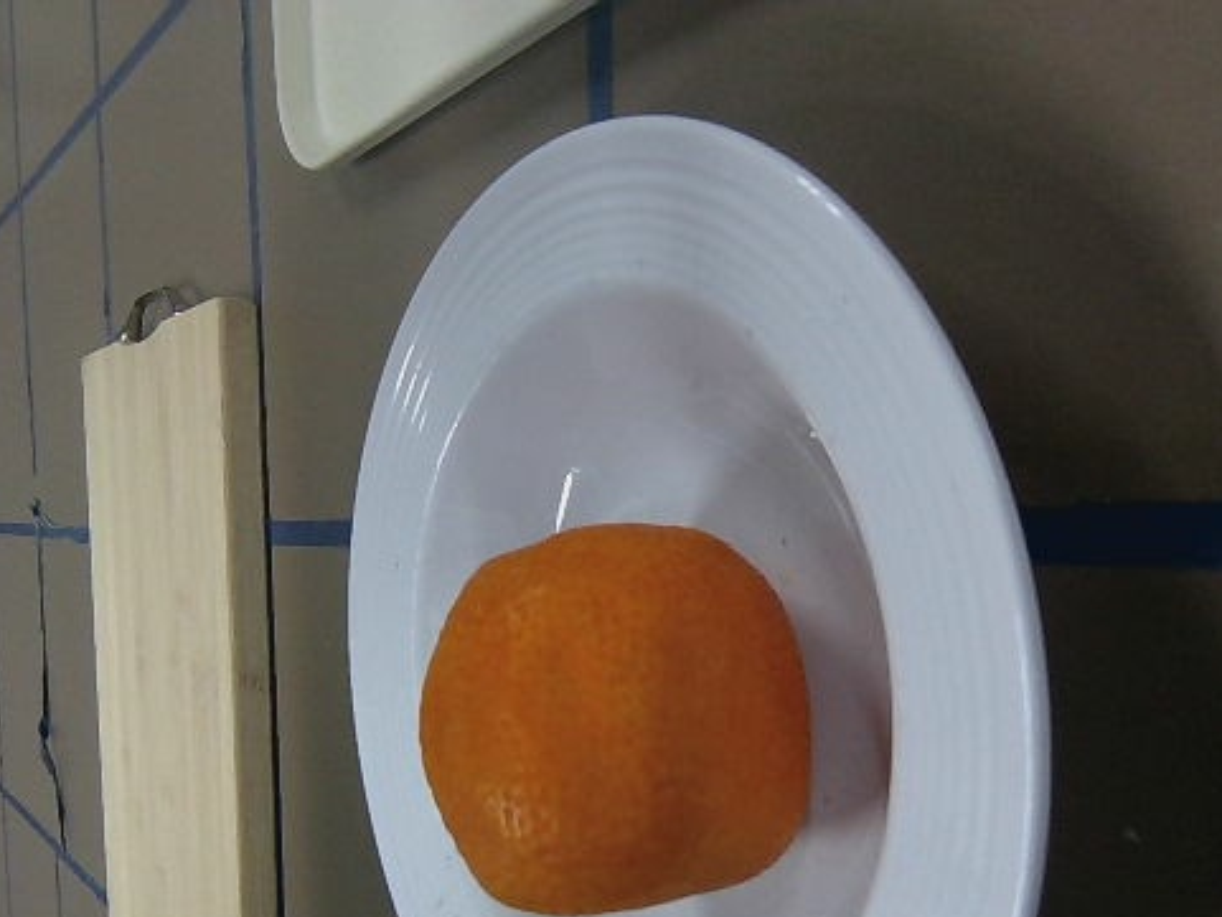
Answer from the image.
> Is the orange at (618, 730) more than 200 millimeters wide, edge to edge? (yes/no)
no
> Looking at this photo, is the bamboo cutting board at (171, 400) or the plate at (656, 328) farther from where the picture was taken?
the bamboo cutting board
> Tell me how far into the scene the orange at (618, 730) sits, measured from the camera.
about 189 millimeters
